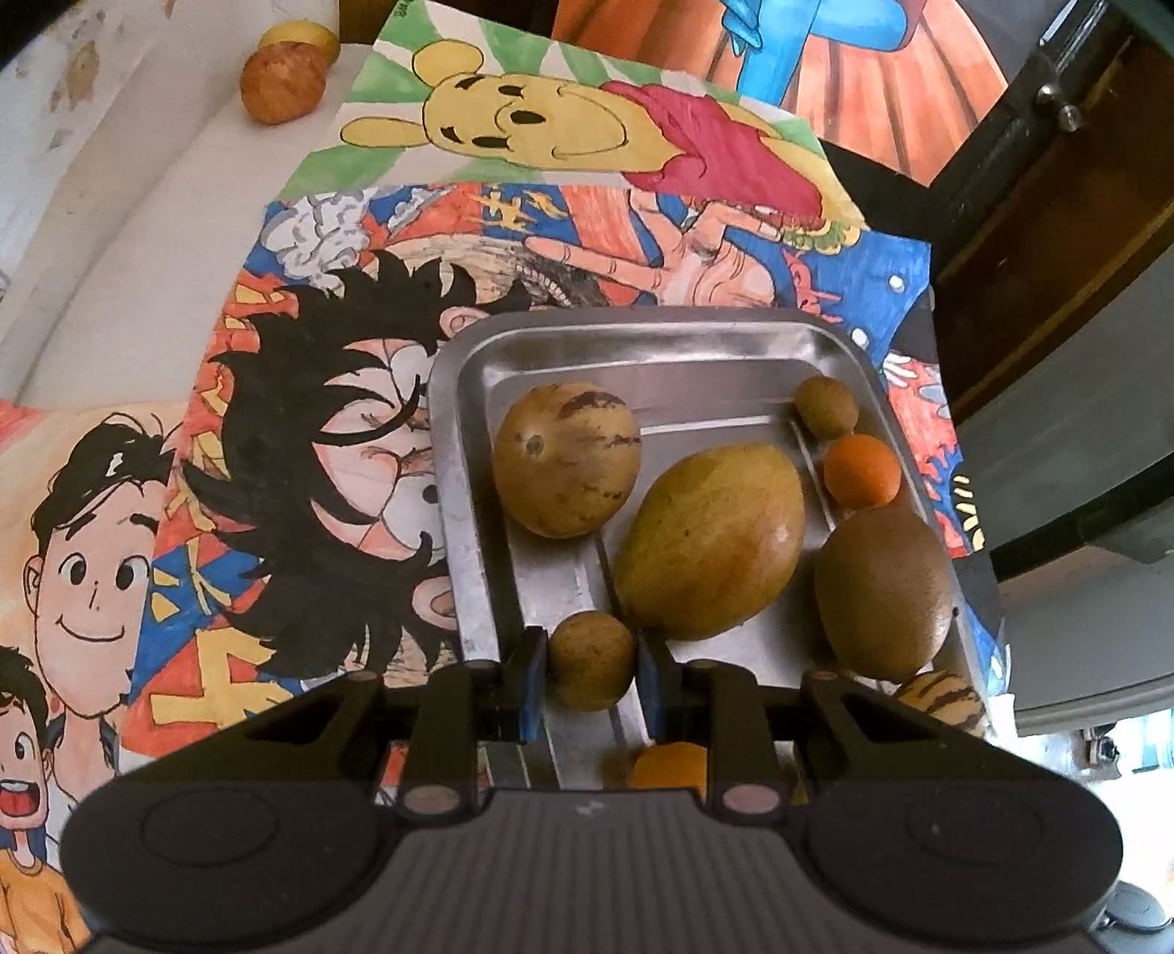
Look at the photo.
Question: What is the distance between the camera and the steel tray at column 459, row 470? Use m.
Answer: 0.176 meters.

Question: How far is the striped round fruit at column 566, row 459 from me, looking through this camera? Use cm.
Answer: 15.6 centimeters.

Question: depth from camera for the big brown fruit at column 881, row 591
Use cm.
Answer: 15.8 centimeters.

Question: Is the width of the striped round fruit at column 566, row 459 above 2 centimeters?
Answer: Yes.

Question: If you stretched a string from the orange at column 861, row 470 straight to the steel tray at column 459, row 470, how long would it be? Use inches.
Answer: 5.9 inches.

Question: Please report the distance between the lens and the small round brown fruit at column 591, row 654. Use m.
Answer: 0.135 meters.

